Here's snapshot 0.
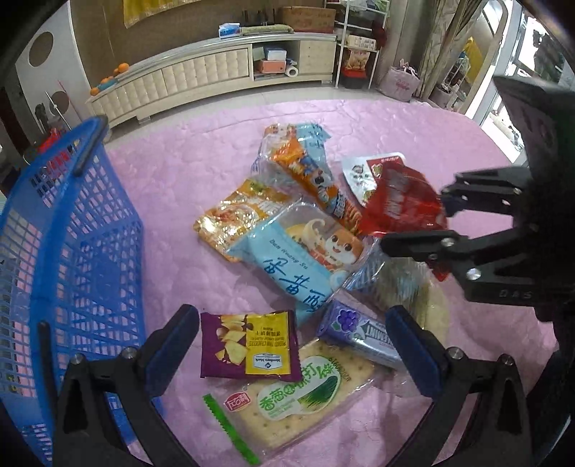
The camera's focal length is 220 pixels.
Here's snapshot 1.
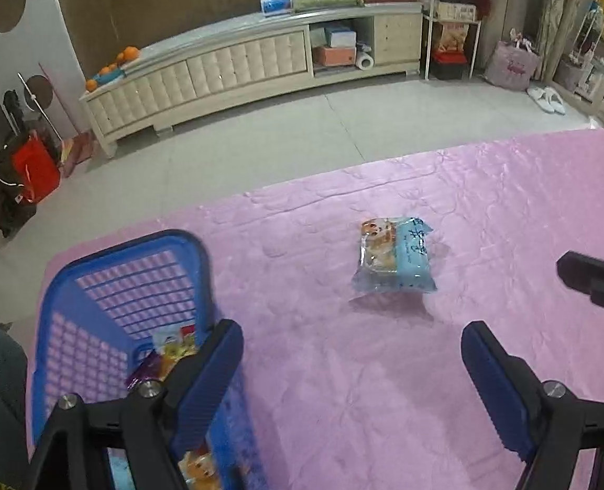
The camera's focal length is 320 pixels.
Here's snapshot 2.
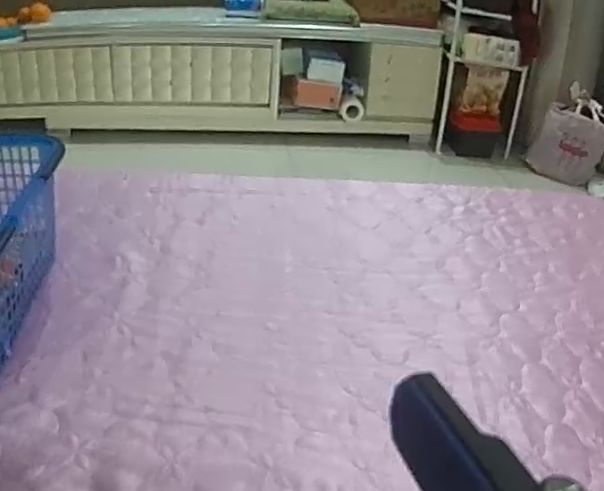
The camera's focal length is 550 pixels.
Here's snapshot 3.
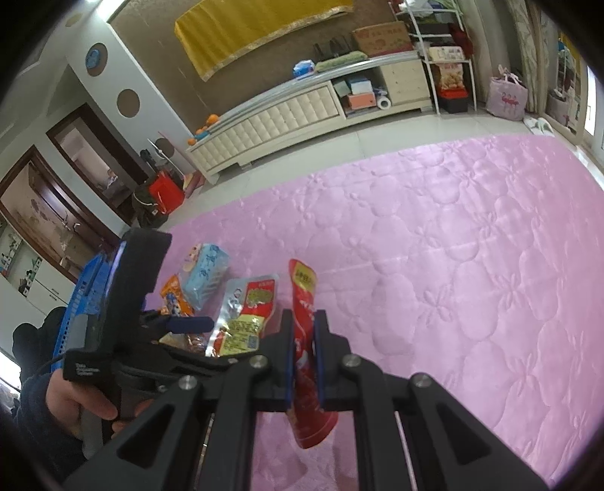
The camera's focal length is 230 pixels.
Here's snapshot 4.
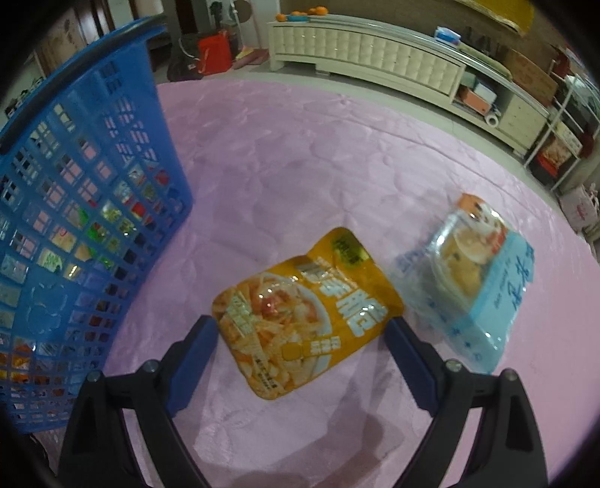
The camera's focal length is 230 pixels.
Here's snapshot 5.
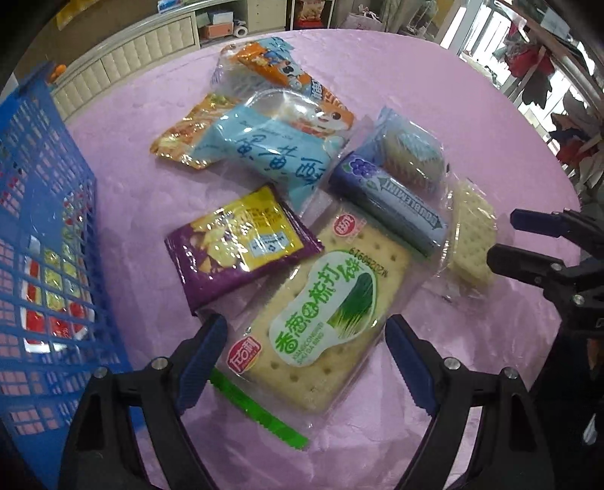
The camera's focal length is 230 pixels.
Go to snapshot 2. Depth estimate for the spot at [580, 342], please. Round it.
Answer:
I'd say 51 cm.
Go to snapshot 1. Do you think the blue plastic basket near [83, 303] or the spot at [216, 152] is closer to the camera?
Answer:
It looks like the blue plastic basket near [83, 303] is nearer.
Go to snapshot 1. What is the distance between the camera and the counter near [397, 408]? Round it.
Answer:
Maybe 25 cm.
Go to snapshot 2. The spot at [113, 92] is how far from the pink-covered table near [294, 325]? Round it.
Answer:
Just about 149 cm.
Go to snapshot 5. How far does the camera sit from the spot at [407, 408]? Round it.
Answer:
Maybe 9 cm.
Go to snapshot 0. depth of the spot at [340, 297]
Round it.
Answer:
I'd estimate 15 cm.
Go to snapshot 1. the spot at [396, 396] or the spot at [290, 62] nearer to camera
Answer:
The spot at [396, 396], by the look of it.
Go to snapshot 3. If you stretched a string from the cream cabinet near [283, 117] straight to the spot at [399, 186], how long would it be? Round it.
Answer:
roughly 129 cm
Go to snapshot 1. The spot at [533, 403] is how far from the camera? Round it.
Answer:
Depth: 6 cm.
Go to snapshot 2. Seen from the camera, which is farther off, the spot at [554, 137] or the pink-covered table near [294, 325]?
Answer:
the spot at [554, 137]
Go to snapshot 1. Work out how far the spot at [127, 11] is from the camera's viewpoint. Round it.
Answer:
Close to 115 cm.
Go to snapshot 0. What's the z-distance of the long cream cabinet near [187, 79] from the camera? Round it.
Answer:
I'd say 97 cm.
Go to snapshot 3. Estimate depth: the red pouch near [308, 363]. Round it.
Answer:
It's 10 cm away.
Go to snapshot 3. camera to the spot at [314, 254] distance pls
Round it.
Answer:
Estimated at 25 cm.
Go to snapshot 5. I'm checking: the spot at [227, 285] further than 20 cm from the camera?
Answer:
No.
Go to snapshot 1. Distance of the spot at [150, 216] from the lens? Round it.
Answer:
Maybe 110 cm.
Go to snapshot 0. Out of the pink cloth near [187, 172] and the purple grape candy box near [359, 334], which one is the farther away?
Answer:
The more distant is the pink cloth.
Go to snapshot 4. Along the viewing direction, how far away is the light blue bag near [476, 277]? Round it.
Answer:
It's roughly 8 cm from the lens.
